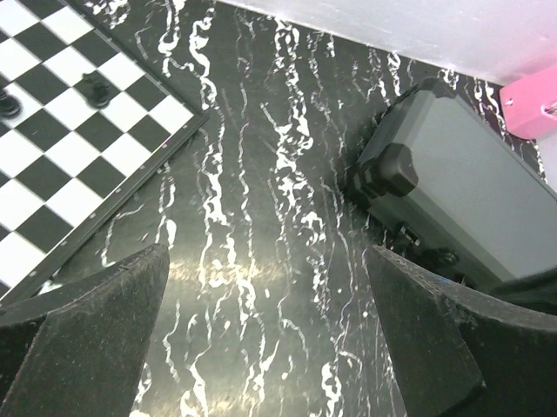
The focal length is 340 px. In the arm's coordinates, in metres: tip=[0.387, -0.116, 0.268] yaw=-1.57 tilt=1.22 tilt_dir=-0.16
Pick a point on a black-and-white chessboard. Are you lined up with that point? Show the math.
Black-and-white chessboard: at (74, 158)
Spot straight below the gripper: (175, 292)
Offset right in the picture ≈ -0.115 m
Offset up in the picture ≈ 0.125 m
Picture right, in the arm's axes = (cos(yaw), sin(yaw)) = (cos(-1.57), sin(-1.57)) = (0.001, -1.000)
Picture up, in the arm's axes = (-sin(yaw), cos(yaw)) = (1.000, 0.001)
Move = offset right × picture right + offset up × picture up = -0.115 × (0.001, -1.000) + 0.125 × (1.000, 0.001) = (0.125, 0.115) m
Goal = tip + move = (0.387, -0.116) + (0.125, 0.115) = (0.512, -0.001) m
Distance to move = √(0.125² + 0.115²) = 0.170 m
Lined up (within 0.02 m)? 0.170 ≥ 0.02, so no
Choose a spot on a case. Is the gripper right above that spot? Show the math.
Case: at (468, 210)
Spot straight below the gripper: (175, 292)
Offset right in the picture ≈ 0.342 m
Offset up in the picture ≈ 0.108 m
Picture right, in the arm's axes = (cos(yaw), sin(yaw)) = (cos(-1.57), sin(-1.57)) = (0.001, -1.000)
Picture up, in the arm's axes = (-sin(yaw), cos(yaw)) = (1.000, 0.001)
Move = offset right × picture right + offset up × picture up = 0.342 × (0.001, -1.000) + 0.108 × (1.000, 0.001) = (0.108, -0.342) m
Goal = tip + move = (0.387, -0.116) + (0.108, -0.342) = (0.495, -0.458) m
Distance to move = √(0.108² + (-0.342)²) = 0.359 m
Lined up (within 0.02 m)? 0.359 ≥ 0.02, so no
